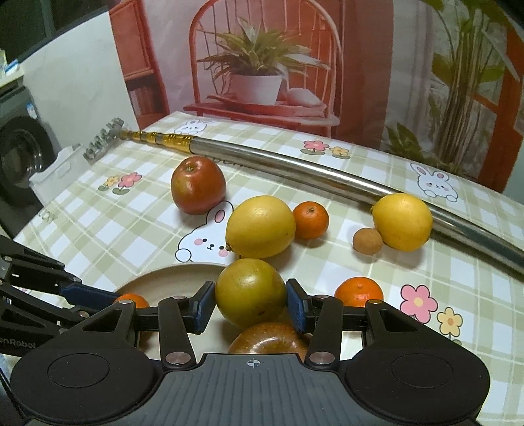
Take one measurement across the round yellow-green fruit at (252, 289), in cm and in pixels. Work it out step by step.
True span ≈ 3.9 cm
Edges: (216, 302), (283, 280)
Apparent span = √((283 − 216)² + (302 − 280)²) = 71 px
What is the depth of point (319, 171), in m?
0.270
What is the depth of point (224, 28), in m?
0.450
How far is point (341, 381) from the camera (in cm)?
4.6
